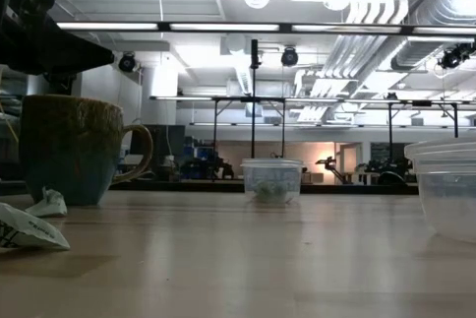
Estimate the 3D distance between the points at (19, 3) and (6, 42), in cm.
9.3
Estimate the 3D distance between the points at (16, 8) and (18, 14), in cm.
0.7
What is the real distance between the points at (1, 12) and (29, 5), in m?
0.10
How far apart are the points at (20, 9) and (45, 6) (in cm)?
7.3
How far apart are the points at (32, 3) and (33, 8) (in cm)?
0.7
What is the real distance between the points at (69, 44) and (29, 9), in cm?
7.2
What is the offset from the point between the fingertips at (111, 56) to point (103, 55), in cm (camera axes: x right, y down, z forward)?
-0.2, 0.3, -1.5
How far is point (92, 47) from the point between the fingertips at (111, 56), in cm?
2.5
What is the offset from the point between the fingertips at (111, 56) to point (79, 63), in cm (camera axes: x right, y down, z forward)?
-4.2, 0.9, 0.1
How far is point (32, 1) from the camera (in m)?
0.39
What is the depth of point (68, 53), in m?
0.38
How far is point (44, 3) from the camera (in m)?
0.41
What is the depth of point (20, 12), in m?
0.35
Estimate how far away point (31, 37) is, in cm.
35.1
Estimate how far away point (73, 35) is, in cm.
38.0
